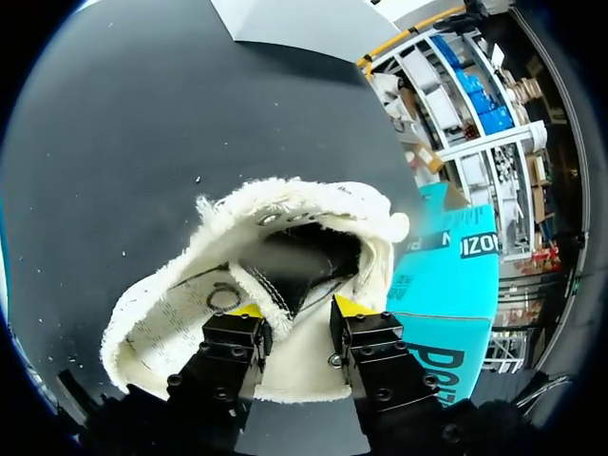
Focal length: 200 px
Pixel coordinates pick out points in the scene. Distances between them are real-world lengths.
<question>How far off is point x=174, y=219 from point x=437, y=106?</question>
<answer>Looks like 207.8 centimeters.</answer>
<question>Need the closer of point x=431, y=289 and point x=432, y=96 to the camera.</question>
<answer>Going with point x=431, y=289.</answer>
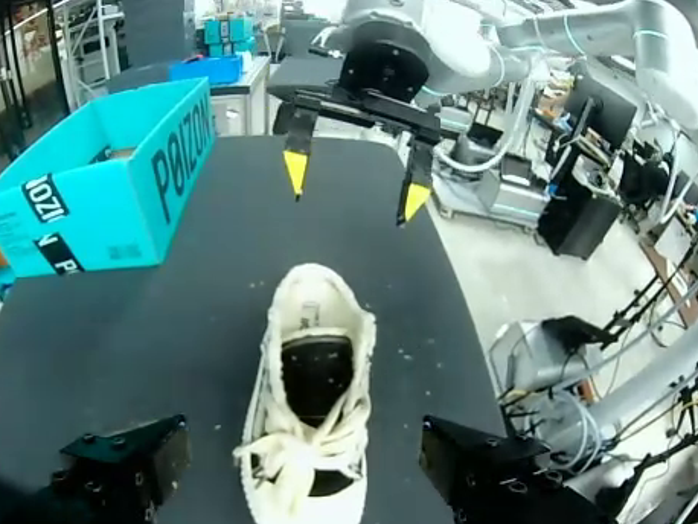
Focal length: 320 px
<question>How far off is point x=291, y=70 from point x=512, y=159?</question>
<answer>Looks like 143.8 centimeters.</answer>
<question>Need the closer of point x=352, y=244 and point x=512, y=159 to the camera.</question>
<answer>Going with point x=352, y=244.</answer>
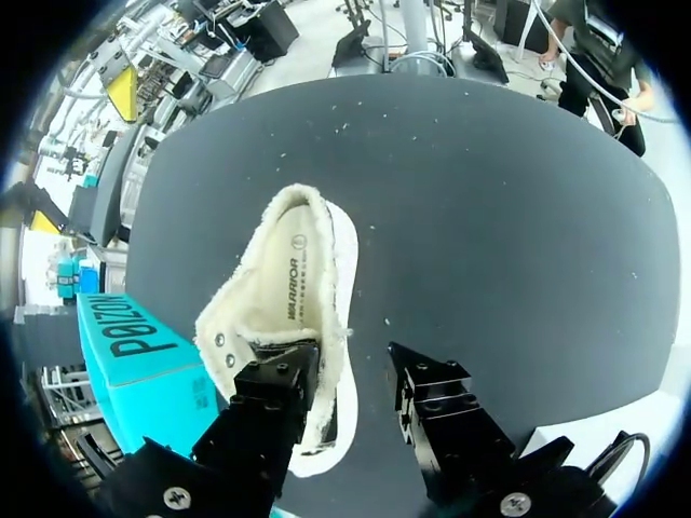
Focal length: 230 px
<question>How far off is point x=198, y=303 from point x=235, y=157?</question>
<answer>Looks like 20.3 centimeters.</answer>
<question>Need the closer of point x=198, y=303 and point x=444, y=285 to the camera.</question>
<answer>Going with point x=444, y=285.</answer>
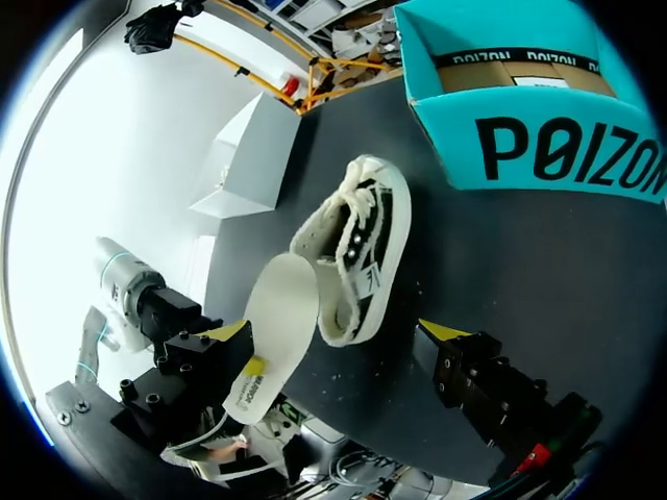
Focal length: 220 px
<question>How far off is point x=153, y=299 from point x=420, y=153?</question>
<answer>Looks like 41.9 centimeters.</answer>
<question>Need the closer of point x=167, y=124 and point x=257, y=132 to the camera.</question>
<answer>Going with point x=257, y=132.</answer>
